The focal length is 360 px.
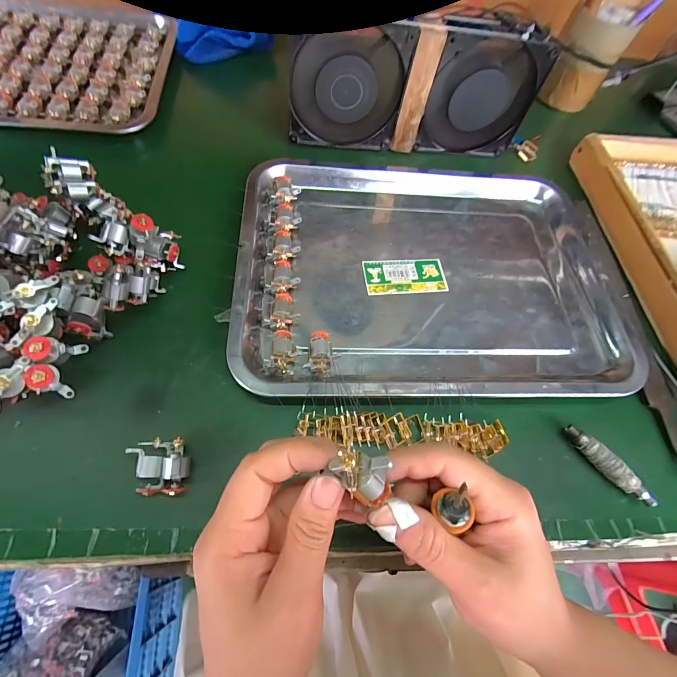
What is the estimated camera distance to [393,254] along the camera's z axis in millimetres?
363

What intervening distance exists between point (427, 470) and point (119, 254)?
27.6 centimetres

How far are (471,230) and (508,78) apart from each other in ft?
0.556

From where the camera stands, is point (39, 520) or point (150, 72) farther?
point (150, 72)

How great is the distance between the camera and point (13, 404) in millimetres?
258

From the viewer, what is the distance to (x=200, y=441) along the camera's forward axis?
26.4cm

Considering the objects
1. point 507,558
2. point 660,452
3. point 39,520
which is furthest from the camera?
point 660,452

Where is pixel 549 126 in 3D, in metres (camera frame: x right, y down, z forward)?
(0.330, -0.331, 0.565)

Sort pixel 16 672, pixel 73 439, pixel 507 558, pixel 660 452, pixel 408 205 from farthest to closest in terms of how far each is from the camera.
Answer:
pixel 16 672, pixel 408 205, pixel 660 452, pixel 73 439, pixel 507 558

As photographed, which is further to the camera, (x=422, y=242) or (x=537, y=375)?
(x=422, y=242)

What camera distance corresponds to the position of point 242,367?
275 millimetres

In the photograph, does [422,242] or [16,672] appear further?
[16,672]

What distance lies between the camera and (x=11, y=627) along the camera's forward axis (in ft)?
2.410

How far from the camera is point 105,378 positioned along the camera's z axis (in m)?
0.277

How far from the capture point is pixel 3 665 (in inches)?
26.87

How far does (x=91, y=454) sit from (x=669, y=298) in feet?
1.631

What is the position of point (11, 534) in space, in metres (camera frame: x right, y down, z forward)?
(-0.203, 0.121, 0.224)

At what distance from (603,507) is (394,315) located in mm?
215

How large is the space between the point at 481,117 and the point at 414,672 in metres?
0.559

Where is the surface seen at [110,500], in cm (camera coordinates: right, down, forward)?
(-15.0, 10.7, 23.8)

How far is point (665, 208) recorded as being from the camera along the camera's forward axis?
15.92 inches

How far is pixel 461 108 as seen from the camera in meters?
0.401

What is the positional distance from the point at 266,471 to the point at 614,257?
428 mm
